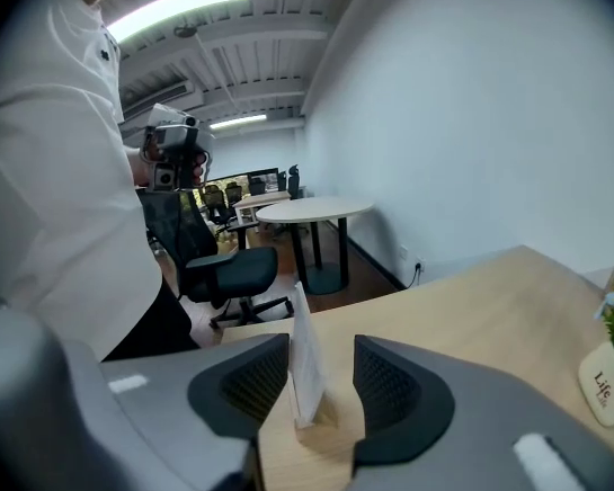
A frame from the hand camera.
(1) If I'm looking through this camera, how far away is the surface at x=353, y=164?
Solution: approx. 1.85 m
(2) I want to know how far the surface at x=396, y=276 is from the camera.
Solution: approx. 1.39 m
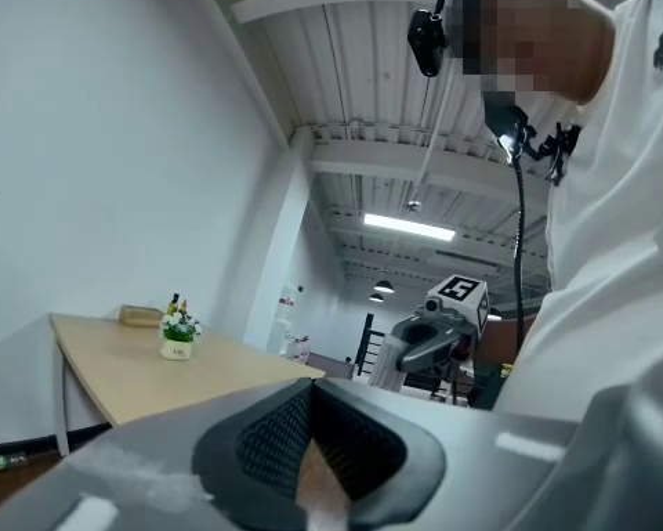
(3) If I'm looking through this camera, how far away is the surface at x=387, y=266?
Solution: approx. 4.80 m
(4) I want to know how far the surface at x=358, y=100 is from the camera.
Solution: approx. 1.65 m
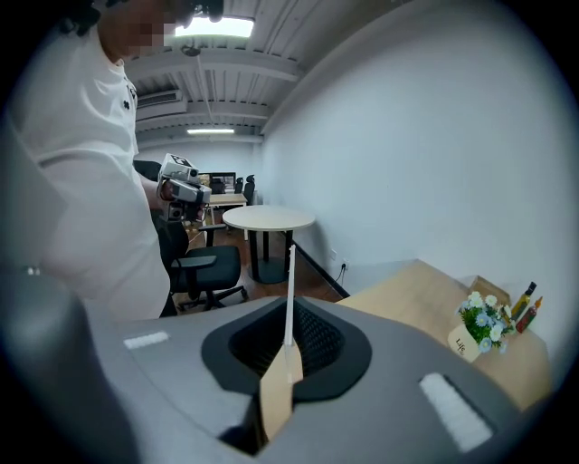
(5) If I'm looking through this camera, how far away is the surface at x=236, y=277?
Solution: approx. 0.84 m
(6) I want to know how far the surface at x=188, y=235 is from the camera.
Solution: approx. 2.78 m
